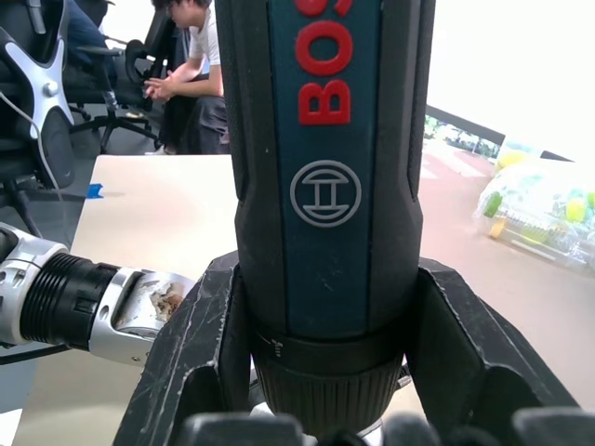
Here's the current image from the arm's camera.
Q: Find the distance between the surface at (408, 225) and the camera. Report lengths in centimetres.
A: 6.6 centimetres.
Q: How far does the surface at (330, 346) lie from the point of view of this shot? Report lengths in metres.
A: 0.071 metres.
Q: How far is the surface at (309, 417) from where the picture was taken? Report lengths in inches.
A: 3.2 inches.
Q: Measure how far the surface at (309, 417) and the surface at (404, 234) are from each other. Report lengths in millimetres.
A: 49 millimetres.
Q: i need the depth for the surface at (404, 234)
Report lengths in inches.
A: 2.6 inches.
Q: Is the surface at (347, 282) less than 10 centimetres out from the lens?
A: Yes.
